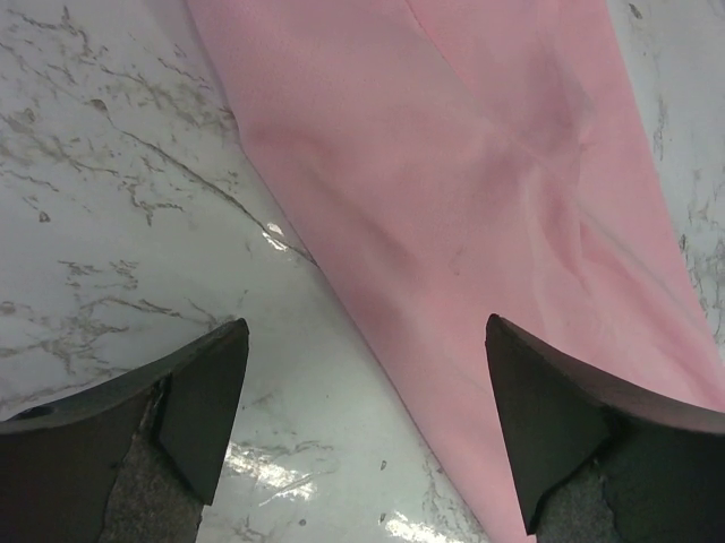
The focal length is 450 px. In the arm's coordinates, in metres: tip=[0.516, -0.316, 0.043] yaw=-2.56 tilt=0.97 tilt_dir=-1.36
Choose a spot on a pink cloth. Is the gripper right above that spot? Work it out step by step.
Pink cloth: pixel (451, 149)
Where the gripper would land: (334, 321)
Gap right in the image ≈ 0.056 m
Gap up in the image ≈ 0.072 m
Image right, in the arm's axes = (cos(yaw), sin(yaw)) = (cos(-2.56), sin(-2.56)) = (-0.836, -0.549)
Image up, in the arm's axes = (-sin(yaw), cos(yaw)) = (0.549, -0.836)
Move = gap right × image right + gap up × image up = 0.056 × (-0.836, -0.549) + 0.072 × (0.549, -0.836) = (-0.007, -0.091) m
Goal = tip + move = (0.516, -0.316) + (-0.007, -0.091) = (0.509, -0.407) m
Distance to move = √((-0.007)² + (-0.091)²) = 0.091 m
Lined up (within 0.02 m)? 0.091 ≥ 0.02, so no
